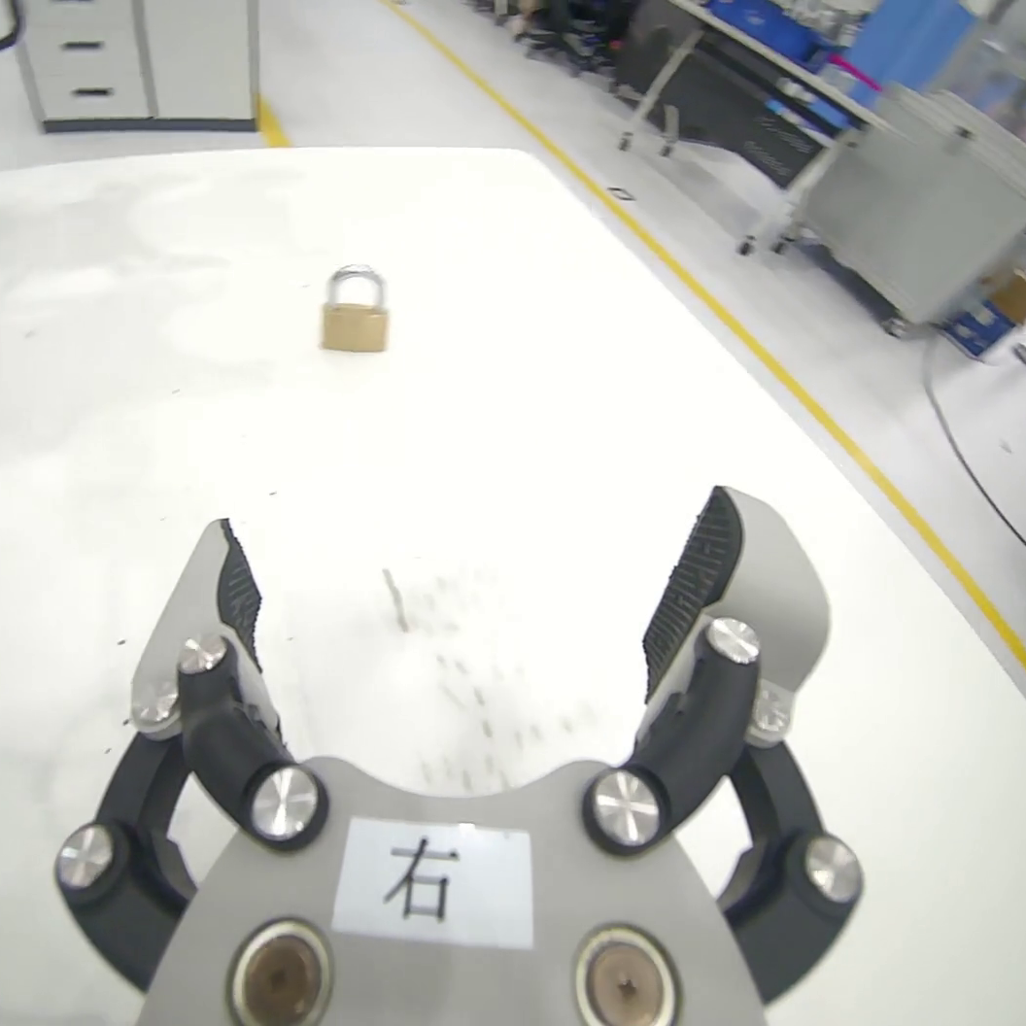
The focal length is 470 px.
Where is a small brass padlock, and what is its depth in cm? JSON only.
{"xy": [357, 315], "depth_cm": 30.4}
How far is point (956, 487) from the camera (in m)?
1.71
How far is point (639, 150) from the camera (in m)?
2.81
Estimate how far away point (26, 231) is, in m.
0.32
